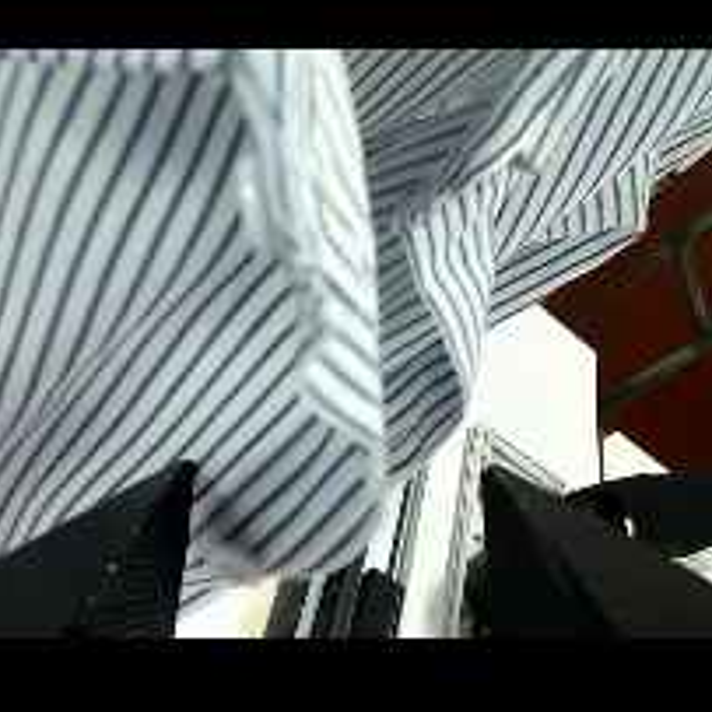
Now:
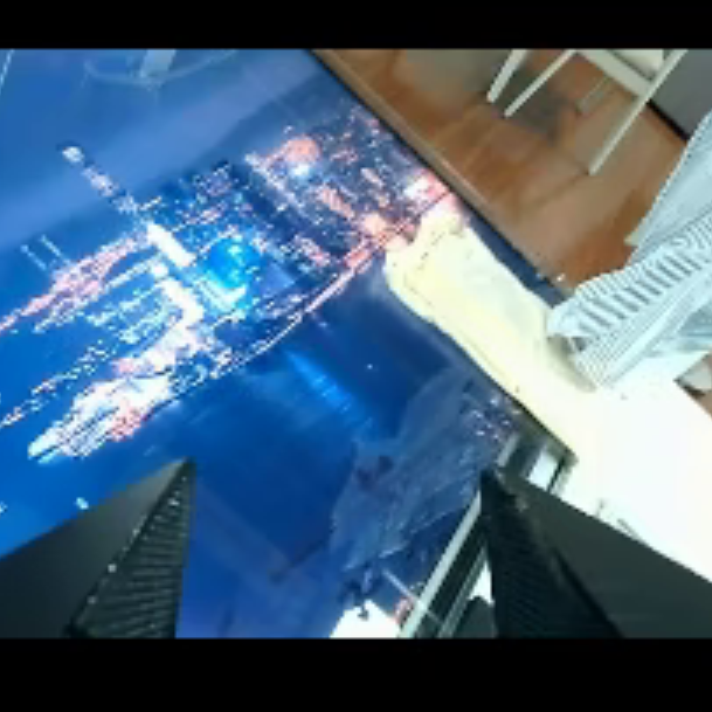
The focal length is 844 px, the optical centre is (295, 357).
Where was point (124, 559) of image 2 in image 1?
on the gripper
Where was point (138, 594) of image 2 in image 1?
on the gripper
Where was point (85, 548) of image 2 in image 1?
on the gripper
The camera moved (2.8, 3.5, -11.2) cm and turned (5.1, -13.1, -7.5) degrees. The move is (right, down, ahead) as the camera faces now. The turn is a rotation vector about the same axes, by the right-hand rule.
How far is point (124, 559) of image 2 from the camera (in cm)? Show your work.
Match in image 1: it moves with the camera, so can't triangulate
Depth ≈ 12.0 cm
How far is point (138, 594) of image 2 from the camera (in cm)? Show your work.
Match in image 1: it moves with the camera, so can't triangulate
Depth ≈ 13.0 cm
